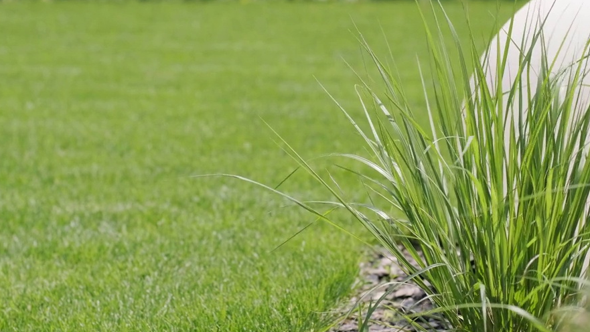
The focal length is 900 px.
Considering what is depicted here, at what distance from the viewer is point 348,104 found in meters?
5.88

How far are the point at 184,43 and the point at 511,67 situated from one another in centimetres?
596

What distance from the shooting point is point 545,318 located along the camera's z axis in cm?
199

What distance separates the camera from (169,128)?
5.39 m

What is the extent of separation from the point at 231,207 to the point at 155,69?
11.4ft

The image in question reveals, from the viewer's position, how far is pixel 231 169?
4429 millimetres

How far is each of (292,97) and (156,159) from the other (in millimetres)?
1682

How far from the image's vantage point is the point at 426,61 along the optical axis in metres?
7.44

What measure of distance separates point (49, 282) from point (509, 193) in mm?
1832

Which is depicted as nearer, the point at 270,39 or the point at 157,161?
the point at 157,161

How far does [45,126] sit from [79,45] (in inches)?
120

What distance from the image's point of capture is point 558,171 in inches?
79.9

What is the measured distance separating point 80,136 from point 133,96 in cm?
113

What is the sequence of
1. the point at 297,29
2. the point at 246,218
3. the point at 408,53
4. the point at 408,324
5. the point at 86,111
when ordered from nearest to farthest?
1. the point at 408,324
2. the point at 246,218
3. the point at 86,111
4. the point at 408,53
5. the point at 297,29

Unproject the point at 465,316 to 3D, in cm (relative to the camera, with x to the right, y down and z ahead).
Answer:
(41, 36, 214)

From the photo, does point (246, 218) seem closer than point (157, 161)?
Yes

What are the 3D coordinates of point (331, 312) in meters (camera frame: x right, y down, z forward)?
(0.11, 0.46, 2.82)

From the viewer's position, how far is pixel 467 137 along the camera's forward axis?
213 centimetres

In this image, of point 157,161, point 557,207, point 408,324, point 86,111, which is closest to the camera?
point 557,207

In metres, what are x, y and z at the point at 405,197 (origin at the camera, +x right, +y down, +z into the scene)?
(0.27, 0.08, 2.18)

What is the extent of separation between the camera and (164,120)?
561 cm

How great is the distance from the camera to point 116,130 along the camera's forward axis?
5372mm

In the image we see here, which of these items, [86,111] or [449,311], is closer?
[449,311]
